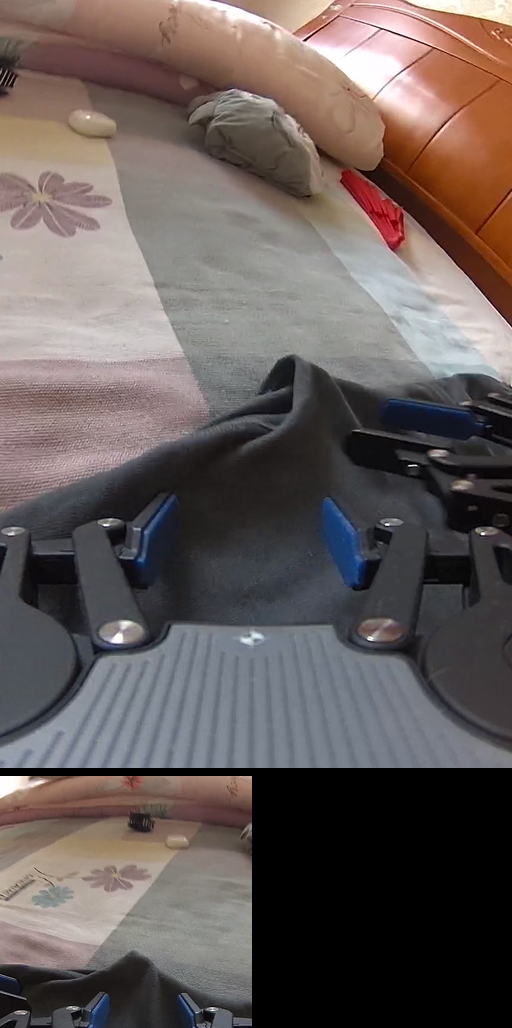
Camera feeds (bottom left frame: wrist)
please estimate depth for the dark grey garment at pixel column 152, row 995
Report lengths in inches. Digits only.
7

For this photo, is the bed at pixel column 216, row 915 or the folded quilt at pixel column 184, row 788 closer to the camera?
bed

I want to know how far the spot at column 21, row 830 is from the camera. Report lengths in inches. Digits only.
35

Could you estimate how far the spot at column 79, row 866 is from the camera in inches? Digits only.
18

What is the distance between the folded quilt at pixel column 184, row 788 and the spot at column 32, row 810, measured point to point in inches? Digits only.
28

